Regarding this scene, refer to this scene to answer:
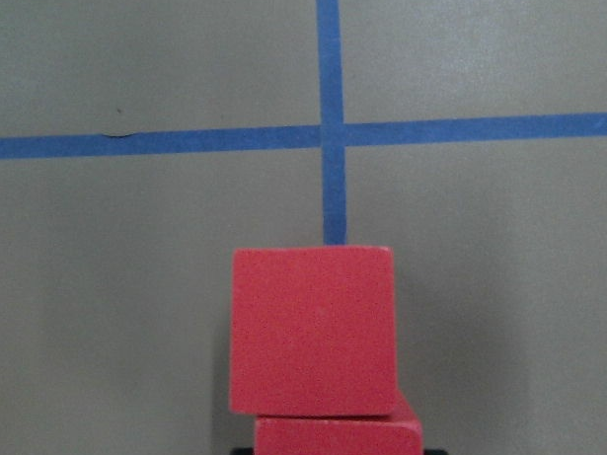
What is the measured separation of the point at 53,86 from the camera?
8.24 inches

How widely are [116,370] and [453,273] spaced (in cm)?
14.7

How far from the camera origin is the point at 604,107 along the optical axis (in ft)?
0.62

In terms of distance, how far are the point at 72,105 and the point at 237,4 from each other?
89mm

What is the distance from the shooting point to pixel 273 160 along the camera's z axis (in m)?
0.20

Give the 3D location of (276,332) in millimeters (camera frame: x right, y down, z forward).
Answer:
(-8, 30, 132)

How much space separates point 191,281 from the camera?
195 millimetres

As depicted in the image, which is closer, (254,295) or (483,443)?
(254,295)

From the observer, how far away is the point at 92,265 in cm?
19.9

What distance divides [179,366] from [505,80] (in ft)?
0.60

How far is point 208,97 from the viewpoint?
20.3 centimetres

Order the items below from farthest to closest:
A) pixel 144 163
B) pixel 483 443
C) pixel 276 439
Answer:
1. pixel 144 163
2. pixel 483 443
3. pixel 276 439

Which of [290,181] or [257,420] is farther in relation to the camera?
[290,181]

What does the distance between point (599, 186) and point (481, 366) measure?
0.09 m

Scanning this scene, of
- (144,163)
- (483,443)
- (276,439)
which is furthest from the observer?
(144,163)

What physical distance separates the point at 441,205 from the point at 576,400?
9.2 cm

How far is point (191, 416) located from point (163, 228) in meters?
0.08

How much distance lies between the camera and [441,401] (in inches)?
7.18

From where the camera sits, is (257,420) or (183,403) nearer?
(257,420)

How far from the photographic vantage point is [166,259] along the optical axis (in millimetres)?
197

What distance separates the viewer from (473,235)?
18.8 cm

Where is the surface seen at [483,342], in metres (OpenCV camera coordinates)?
(0.072, 0.046, 0.184)

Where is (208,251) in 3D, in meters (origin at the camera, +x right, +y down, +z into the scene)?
(-0.041, 0.010, 0.196)
